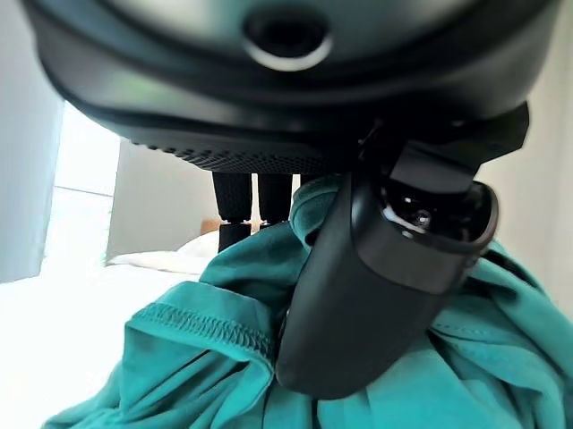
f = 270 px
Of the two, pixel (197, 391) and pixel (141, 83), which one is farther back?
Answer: Pixel (197, 391).
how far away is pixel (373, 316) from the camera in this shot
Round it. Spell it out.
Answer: Seven centimetres.
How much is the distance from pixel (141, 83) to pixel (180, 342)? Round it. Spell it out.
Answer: Eight centimetres.
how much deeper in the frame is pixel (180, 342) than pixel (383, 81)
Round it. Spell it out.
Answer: Four centimetres.
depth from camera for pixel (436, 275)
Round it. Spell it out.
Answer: Six centimetres.
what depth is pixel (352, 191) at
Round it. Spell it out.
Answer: Six centimetres.
